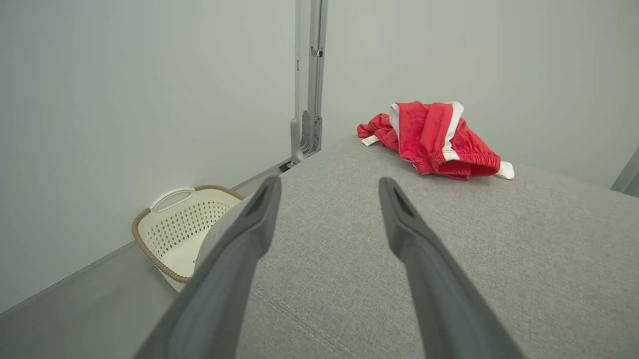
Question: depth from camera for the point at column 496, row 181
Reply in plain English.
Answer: The point at column 496, row 181 sits 0.38 m from the camera.

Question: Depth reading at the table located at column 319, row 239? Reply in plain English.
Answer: The camera's distance to the table located at column 319, row 239 comes out to 0.29 m.

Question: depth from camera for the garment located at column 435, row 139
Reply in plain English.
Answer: The photo places the garment located at column 435, row 139 at a depth of 0.37 m.

